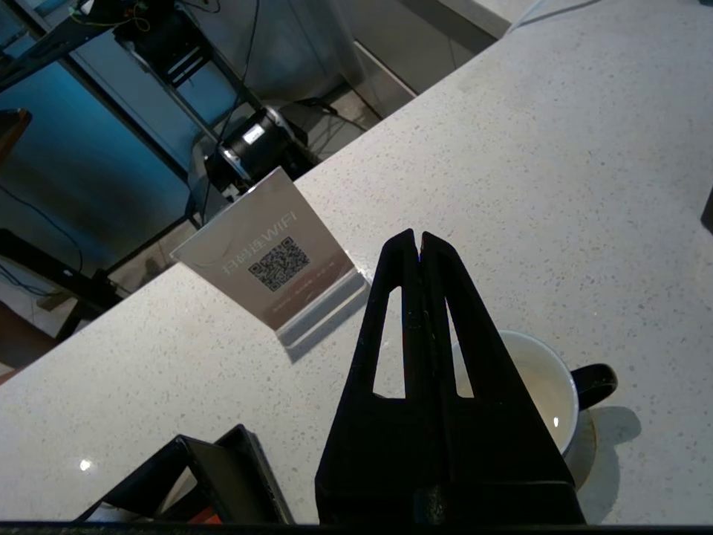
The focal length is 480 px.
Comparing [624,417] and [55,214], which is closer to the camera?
[624,417]

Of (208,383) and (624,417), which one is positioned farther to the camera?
(208,383)

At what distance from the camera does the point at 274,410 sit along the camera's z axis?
1.427 feet

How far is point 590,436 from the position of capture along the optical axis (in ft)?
1.10

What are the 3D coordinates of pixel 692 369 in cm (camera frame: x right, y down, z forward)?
(24.2, 7.4, 33.1)

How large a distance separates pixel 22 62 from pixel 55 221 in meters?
0.65

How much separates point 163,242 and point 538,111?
5.146ft

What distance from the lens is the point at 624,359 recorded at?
1.150 feet

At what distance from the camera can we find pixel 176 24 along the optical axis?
112.5 cm

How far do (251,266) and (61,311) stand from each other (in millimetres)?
1662

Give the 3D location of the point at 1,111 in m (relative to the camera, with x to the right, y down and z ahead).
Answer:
(-0.749, -0.329, 1.041)

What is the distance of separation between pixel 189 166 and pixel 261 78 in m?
0.38

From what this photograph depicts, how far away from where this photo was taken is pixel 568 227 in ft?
1.36

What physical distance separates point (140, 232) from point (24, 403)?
133.2 centimetres

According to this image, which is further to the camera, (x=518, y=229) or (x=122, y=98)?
(x=122, y=98)

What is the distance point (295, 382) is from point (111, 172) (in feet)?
4.61

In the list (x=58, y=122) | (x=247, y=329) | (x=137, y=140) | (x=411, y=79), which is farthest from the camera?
(x=137, y=140)

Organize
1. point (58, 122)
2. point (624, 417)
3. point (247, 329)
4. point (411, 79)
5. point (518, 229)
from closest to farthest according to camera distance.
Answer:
1. point (624, 417)
2. point (518, 229)
3. point (247, 329)
4. point (411, 79)
5. point (58, 122)

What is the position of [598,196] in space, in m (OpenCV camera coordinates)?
(0.218, -0.064, 0.420)

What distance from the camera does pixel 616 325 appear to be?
363 millimetres

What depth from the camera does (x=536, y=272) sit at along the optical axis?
16.08 inches

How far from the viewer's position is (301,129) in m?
1.50

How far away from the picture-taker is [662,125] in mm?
429
